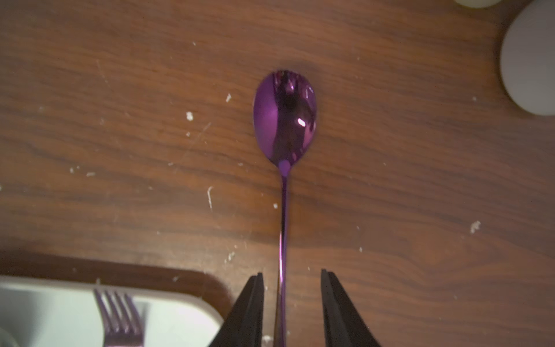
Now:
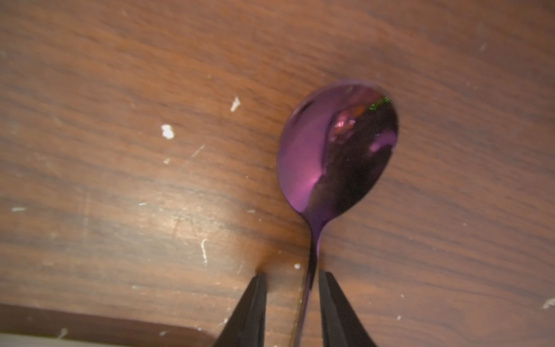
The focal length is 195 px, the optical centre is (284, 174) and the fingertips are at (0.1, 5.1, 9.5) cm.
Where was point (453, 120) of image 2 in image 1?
[354, 96]
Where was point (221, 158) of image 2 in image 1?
[221, 130]
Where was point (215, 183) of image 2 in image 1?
[217, 146]
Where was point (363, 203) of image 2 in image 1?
[312, 152]
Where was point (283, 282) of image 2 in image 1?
[267, 221]
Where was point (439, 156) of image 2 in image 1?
[352, 118]
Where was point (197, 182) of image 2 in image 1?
[206, 146]
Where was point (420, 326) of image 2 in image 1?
[380, 257]
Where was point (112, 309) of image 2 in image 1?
[138, 256]
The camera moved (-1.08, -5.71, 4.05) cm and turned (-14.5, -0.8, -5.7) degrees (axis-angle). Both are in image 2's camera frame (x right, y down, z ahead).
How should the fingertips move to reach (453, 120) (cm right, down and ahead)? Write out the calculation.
In image 1: (354, 96)
Lens distortion: small, but non-square pixels can throw off triangulation
Depth ≈ 7.8 cm
Right of the camera ≈ 6.8 cm
Down from the camera ≈ -2.0 cm
Offset = (right, down, depth) - fingertips = (6.8, -2.0, 7.8) - (0.1, 5.1, 9.5) = (6.7, -7.1, -1.7) cm
Would the fingertips close on that exact spot? no
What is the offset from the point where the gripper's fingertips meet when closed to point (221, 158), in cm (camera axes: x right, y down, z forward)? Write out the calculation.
In image 1: (221, 130)
Lens distortion: small
Corrected for the turn = (221, 130) rotated by (14.5, 0.8, 5.7) degrees = (226, 67)
Disparity in y = 67 - 158 = -91 px
Pixels from centre = 67 - 174 = -107 px
Depth = (focal length × move down - pixels from centre × move ahead) / disparity = (195 × (-5.71) - (-107) × 4.05) / (-91) = (-1113.45 - (-433.35)) / (-91) = -680.1 / (-91) = 7.5 cm
Right of the camera = (x - centre x) × depth / focal length = (221 - 284) × 7.5 / 195 = -2.4 cm
Down from the camera = (y - centre y) × depth / focal length = (158 - 174) × 7.5 / 195 = -0.6 cm
Offset = (right, down, depth) - fingertips = (-2.4, -0.6, 7.5) - (0.1, 5.1, 9.5) = (-2.5, -5.7, -2.0) cm
Would the fingertips close on that exact spot? no
